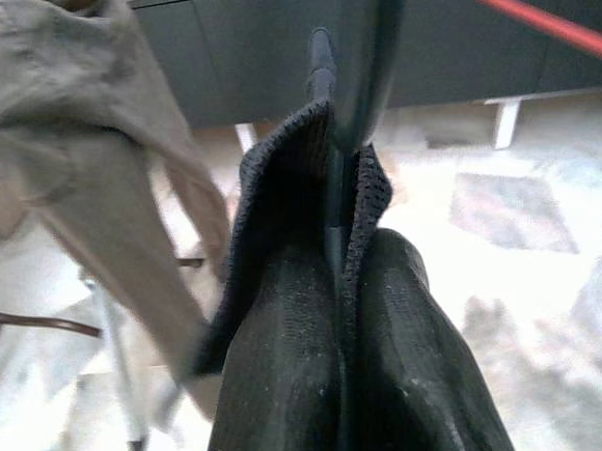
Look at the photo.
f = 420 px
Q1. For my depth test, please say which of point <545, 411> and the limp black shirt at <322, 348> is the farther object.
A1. point <545, 411>

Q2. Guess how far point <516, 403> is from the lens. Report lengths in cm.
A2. about 70.3 centimeters

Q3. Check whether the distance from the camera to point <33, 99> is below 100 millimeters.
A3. no

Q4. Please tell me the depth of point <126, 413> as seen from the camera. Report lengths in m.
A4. about 0.732 meters

